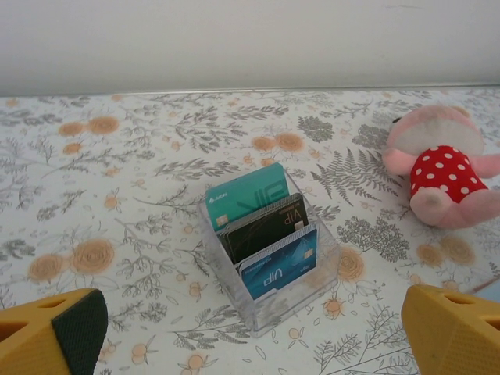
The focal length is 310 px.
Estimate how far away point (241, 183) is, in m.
0.29
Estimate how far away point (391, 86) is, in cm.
60.6
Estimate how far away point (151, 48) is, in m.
0.50
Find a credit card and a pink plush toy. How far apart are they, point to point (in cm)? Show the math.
Credit card: pixel (269, 224), depth ~ 28.9 cm
Pink plush toy: pixel (434, 142), depth ~ 38.8 cm
Difference across the image ~ 23.6 cm
Depth difference = 38.8 - 28.9 = 9.9 cm
Straight-line distance = sqrt(difference across the image**2 + depth difference**2) = sqrt(23.6**2 + 9.9**2) = 25.6 cm
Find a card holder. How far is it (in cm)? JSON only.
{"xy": [262, 312], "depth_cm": 26.5}
